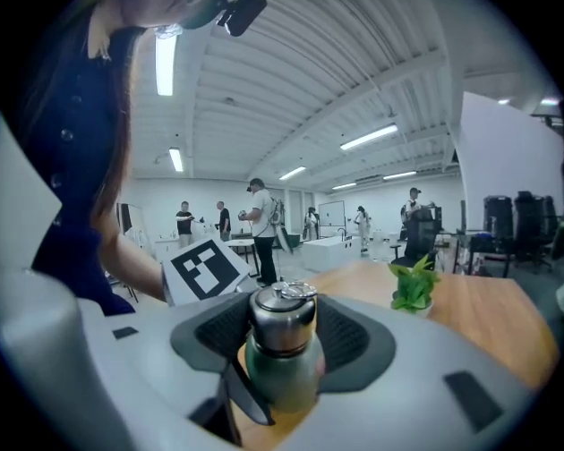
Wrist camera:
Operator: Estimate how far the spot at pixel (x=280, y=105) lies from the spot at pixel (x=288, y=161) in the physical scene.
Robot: 205 centimetres
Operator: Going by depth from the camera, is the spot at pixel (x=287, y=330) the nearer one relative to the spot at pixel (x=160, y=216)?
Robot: yep
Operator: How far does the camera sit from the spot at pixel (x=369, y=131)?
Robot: 215 centimetres
